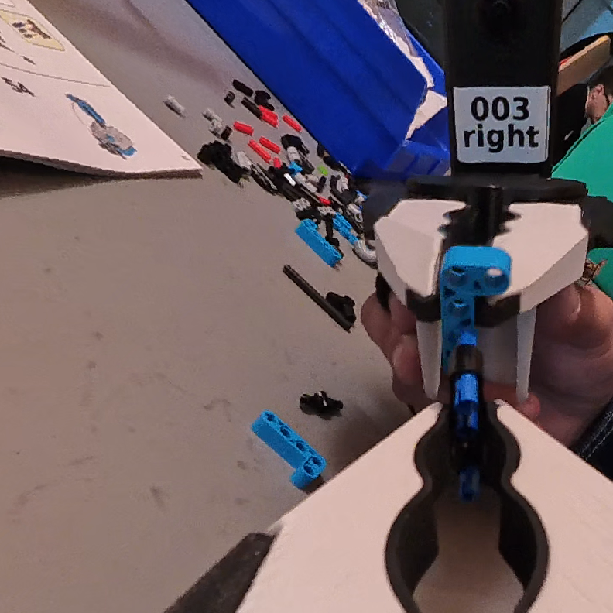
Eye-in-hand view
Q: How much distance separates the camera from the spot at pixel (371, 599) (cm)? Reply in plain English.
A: The spot at pixel (371, 599) lies at roughly 7.6cm from the camera.
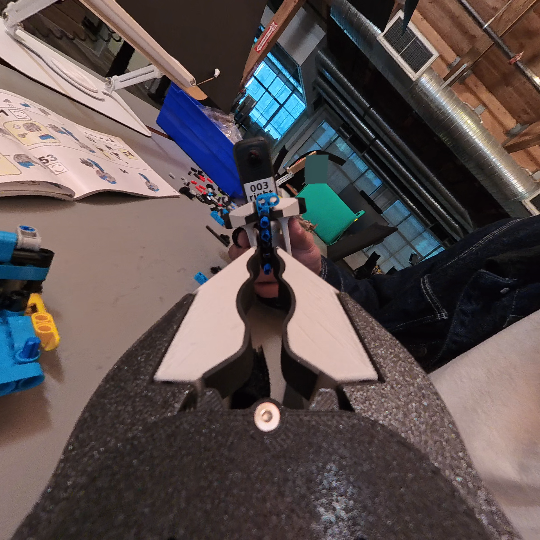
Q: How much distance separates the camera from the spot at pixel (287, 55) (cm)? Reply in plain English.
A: The spot at pixel (287, 55) lies at roughly 480.9cm from the camera.
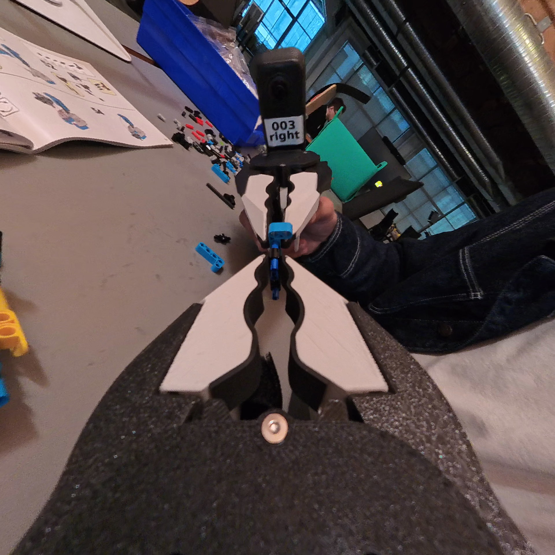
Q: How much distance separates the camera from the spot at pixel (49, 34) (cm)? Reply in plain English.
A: The spot at pixel (49, 34) lies at roughly 26.8cm from the camera.
